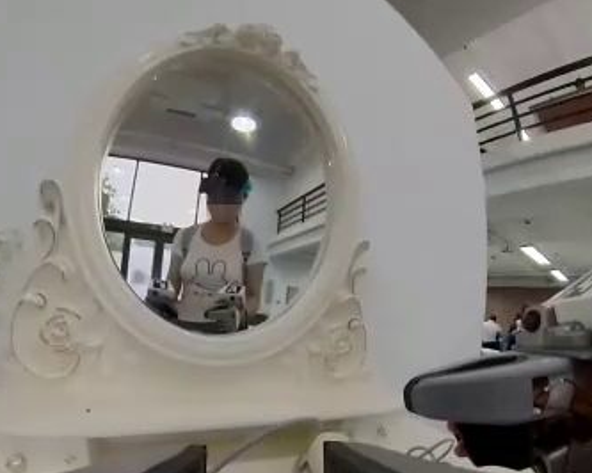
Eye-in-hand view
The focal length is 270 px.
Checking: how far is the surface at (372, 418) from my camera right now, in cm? 39.9 cm
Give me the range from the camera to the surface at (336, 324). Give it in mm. 532 mm
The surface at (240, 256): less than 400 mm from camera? no
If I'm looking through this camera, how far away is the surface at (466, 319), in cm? 85.2 cm
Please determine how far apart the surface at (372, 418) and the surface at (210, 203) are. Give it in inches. 19.9 in
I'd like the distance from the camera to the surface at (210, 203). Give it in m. 0.514 m
